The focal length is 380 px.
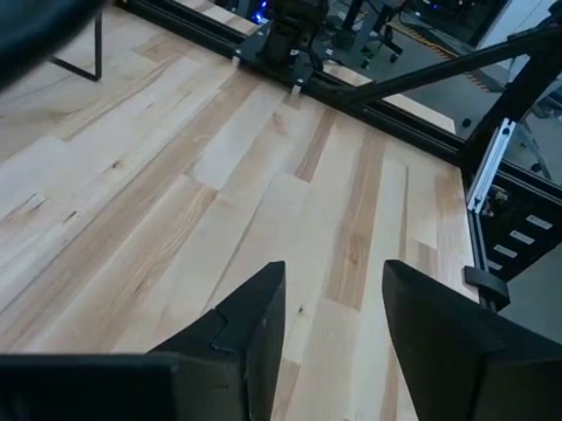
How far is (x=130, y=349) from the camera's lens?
0.913ft

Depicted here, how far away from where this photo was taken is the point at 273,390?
87 mm

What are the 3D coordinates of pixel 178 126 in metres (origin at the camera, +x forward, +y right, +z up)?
(0.473, -0.124, 0.102)

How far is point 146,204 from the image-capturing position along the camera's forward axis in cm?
37.5

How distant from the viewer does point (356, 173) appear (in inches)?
20.80

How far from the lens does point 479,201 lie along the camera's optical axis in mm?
564

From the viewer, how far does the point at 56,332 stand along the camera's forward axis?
271mm

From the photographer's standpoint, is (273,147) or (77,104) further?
(273,147)

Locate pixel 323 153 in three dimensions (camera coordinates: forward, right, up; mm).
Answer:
(537, 62, 80)

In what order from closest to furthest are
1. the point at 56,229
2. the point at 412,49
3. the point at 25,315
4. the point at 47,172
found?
the point at 25,315
the point at 56,229
the point at 47,172
the point at 412,49

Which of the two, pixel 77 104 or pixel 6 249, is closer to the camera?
pixel 6 249

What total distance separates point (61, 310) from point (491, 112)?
0.623 metres

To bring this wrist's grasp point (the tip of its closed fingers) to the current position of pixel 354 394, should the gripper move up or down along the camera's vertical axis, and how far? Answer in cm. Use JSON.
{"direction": "down", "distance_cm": 13.1}

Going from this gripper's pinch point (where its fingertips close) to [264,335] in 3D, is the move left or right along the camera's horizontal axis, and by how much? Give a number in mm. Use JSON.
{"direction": "left", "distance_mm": 20}

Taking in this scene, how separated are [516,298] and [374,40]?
7.949ft

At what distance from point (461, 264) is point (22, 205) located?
18.61 inches

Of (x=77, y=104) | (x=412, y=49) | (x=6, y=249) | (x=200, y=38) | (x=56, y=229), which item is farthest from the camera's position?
(x=412, y=49)

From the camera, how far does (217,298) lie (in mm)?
328

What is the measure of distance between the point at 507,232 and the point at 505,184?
4.15 inches

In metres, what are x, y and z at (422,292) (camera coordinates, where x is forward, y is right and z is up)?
(0.081, 0.031, -0.018)

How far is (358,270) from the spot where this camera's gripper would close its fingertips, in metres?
0.305

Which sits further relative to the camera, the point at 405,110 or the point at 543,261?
the point at 543,261

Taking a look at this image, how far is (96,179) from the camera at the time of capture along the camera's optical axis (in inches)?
14.79

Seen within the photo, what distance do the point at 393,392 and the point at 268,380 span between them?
283 millimetres

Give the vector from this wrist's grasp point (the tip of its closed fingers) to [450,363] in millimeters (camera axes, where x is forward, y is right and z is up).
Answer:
(-41, 14, -8)

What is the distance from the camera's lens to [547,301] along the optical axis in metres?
1.937

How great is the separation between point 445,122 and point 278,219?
0.516 meters
